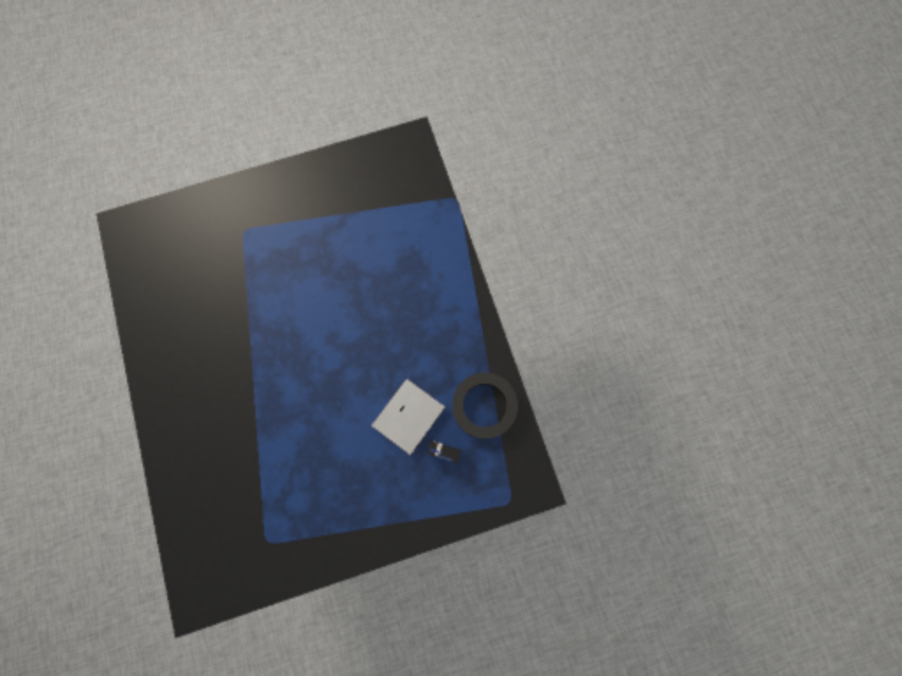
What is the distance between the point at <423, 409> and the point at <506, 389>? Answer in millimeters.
around 149 mm
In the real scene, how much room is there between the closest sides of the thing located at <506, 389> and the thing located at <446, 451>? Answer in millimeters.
around 30 mm
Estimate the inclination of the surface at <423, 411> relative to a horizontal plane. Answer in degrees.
around 0°
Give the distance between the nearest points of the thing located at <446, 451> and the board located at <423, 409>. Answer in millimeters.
around 16 mm
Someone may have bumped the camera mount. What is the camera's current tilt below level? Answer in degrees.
around 77°
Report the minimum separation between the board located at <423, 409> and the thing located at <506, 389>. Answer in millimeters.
around 13 mm
